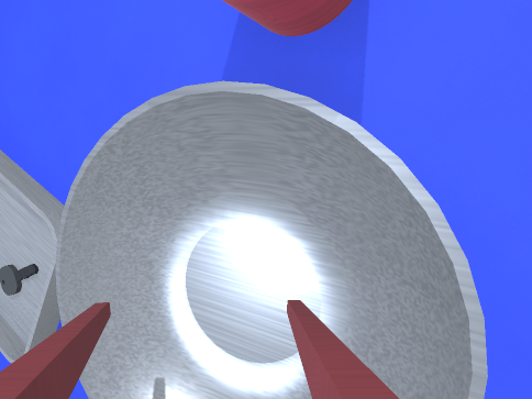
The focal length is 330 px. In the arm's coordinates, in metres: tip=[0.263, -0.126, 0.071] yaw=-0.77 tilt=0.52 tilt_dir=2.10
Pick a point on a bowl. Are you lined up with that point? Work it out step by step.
Bowl: pixel (250, 240)
Going straight down, the gripper lands at: (246, 278)
Gap right in the image ≈ 0.002 m
Gap up in the image ≈ 0.019 m
Image right, in the arm's axes = (cos(yaw), sin(yaw)) = (cos(-0.77), sin(-0.77)) = (0.718, -0.696)
Image up, in the arm's axes = (-sin(yaw), cos(yaw)) = (0.696, 0.718)
Move = gap right * image right + gap up * image up = 0.002 * (0.718, -0.696) + 0.019 * (0.696, 0.718) = (0.015, 0.012) m
Target = tip + move = (0.263, -0.126) + (0.015, 0.012) = (0.278, -0.114) m
Length of the move = sqrt(0.015^2 + 0.012^2) = 0.019 m
Lined up (within 0.02 m)? 0.019 < 0.02, so yes
